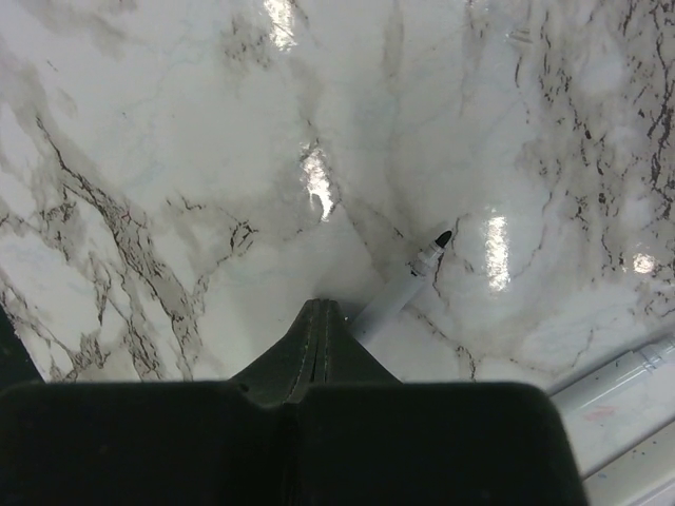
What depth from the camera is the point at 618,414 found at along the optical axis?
149 mm

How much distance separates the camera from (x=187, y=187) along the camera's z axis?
5.56 inches

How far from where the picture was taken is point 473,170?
0.401 ft

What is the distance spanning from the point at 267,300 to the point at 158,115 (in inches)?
2.88

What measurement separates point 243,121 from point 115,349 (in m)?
0.12

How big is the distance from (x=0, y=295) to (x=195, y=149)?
123mm

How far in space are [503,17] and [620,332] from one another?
0.10m

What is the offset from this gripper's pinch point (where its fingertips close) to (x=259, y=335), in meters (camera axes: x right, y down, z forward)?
(-0.026, 0.012, 0.014)

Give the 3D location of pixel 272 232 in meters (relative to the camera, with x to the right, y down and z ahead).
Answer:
(-0.023, -0.008, 0.143)

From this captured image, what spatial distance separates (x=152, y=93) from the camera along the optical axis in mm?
130

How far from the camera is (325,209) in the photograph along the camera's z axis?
0.14 metres

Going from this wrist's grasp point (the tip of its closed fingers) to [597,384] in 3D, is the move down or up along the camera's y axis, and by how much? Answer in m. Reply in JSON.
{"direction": "down", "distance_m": 0.026}

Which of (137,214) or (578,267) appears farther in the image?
(137,214)

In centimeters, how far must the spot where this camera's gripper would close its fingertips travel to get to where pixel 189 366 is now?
7.1

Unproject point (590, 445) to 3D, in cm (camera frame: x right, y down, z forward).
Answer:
(9.6, 7.3, 15.7)

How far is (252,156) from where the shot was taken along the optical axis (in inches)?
5.22

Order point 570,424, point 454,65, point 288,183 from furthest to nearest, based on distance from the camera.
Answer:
point 570,424, point 288,183, point 454,65

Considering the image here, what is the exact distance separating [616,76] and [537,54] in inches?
0.83

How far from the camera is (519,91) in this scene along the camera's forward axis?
11.2 centimetres

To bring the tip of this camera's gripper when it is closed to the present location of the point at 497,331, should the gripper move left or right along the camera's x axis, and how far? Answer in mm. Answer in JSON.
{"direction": "right", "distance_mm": 61}

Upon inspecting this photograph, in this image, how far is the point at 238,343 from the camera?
0.546 feet

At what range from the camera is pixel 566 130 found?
0.11 meters

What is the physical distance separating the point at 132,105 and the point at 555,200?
0.14m

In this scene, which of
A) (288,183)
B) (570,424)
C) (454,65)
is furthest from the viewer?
(570,424)

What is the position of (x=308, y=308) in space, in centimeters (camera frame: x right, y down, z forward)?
(-1.0, 1.7, 13.4)

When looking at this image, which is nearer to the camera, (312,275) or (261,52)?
(261,52)
